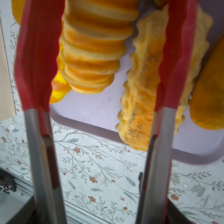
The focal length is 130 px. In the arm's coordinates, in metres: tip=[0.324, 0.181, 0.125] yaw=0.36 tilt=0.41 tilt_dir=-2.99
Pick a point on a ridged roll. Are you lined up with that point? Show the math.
Ridged roll: pixel (92, 48)
Where the gripper would land: (119, 133)
Offset right in the image ≈ -0.026 m
Offset up in the image ≈ 0.088 m
Image right, in the arm's axes = (cos(yaw), sin(yaw)) = (cos(0.36), sin(0.36)) = (0.936, 0.352)
Image up, in the arm's axes = (-sin(yaw), cos(yaw)) = (-0.352, 0.936)
Move = offset right * image right + offset up * image up = -0.026 * (0.936, 0.352) + 0.088 * (-0.352, 0.936) = (-0.055, 0.073) m
Target = tip + move = (0.324, 0.181) + (-0.055, 0.073) = (0.269, 0.254) m
Length of the move = sqrt((-0.055)^2 + 0.073^2) = 0.091 m
Lined up (within 0.02 m)? 0.091 >= 0.02, so no
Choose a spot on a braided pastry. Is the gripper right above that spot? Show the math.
Braided pastry: pixel (140, 93)
Where the gripper would land: (119, 133)
Offset right in the image ≈ 0.019 m
Offset up in the image ≈ 0.050 m
Image right, in the arm's axes = (cos(yaw), sin(yaw)) = (cos(0.36), sin(0.36)) = (0.936, 0.352)
Image up, in the arm's axes = (-sin(yaw), cos(yaw)) = (-0.352, 0.936)
Move = offset right * image right + offset up * image up = 0.019 * (0.936, 0.352) + 0.050 * (-0.352, 0.936) = (0.000, 0.053) m
Target = tip + move = (0.324, 0.181) + (0.000, 0.053) = (0.324, 0.234) m
Length of the move = sqrt(0.000^2 + 0.053^2) = 0.053 m
Lined up (within 0.02 m)? 0.053 >= 0.02, so no
